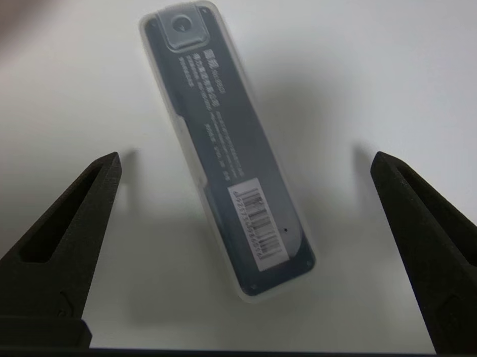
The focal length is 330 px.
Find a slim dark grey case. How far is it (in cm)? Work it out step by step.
Pixel: (228, 150)
Edge pixels: (187, 163), (265, 133)
Span in the image = √((265 - 187)² + (163 - 133)²) = 84 px
Physical span ≈ 3.7 cm
Distance from the camera = focal length × physical span / span in the image = 330 × 3.7 / 84 = 14.5 cm
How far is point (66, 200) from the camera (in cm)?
9.2
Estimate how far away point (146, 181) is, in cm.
15.0
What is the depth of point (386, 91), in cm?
17.9
